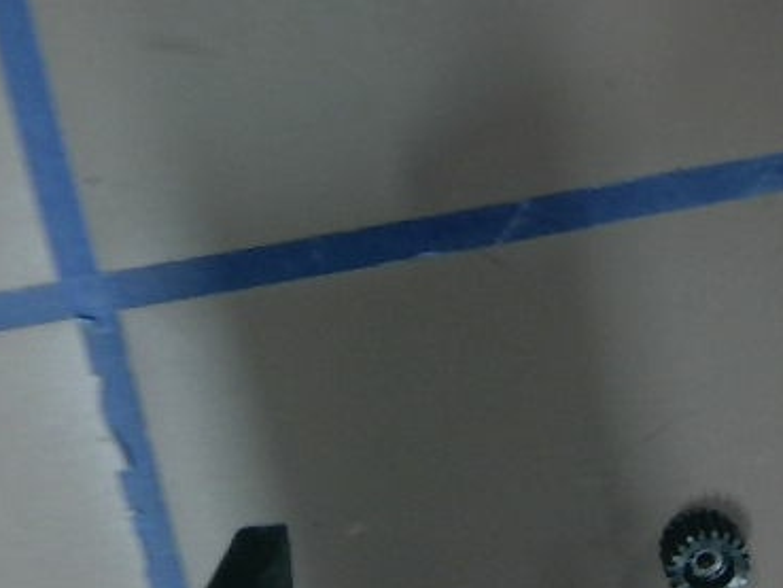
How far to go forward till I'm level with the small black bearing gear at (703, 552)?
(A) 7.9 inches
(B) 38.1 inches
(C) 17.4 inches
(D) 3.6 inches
(D)
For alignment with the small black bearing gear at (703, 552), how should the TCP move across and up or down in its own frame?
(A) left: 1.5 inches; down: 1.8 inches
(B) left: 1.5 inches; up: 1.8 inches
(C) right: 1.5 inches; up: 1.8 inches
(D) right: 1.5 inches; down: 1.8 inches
(D)
